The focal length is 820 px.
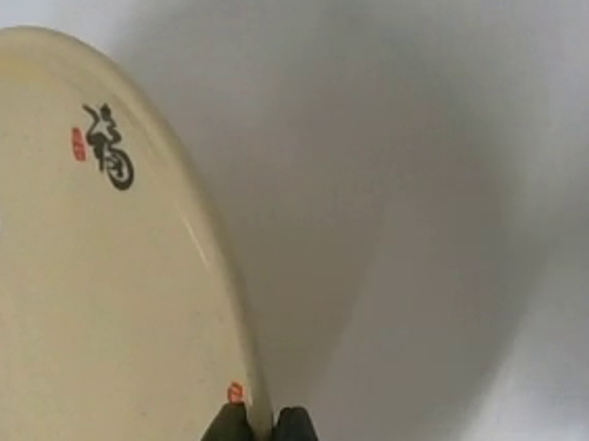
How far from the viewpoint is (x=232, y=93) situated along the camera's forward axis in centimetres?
23.2

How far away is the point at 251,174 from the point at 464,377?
3.15 inches

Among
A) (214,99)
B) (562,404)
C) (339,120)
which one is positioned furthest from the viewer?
(214,99)

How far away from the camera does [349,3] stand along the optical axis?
0.211m

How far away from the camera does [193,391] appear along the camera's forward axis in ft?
0.540

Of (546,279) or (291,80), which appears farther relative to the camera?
(291,80)

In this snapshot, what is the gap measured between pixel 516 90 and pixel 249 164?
0.076 meters

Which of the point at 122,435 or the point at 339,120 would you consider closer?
the point at 122,435

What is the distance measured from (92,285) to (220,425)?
0.232 ft

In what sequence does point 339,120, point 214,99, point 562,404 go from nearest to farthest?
point 562,404
point 339,120
point 214,99

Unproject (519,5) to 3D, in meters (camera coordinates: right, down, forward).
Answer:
(0.049, -0.047, 0.187)

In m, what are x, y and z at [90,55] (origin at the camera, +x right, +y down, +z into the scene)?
(-0.039, -0.031, 0.162)

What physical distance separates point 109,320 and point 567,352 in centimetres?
10.4

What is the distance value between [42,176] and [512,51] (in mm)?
110

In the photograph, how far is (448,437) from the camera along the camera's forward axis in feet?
0.653

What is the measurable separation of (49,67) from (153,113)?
35 millimetres

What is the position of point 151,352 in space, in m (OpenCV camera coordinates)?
(-0.031, 0.028, 0.175)

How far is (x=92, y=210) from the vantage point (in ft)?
0.592

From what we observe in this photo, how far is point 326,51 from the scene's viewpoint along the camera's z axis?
0.705 feet

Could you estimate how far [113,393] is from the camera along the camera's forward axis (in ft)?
0.612

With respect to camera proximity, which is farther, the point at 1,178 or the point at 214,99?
the point at 214,99

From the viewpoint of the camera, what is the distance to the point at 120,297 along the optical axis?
0.590 feet

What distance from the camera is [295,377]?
22.4cm
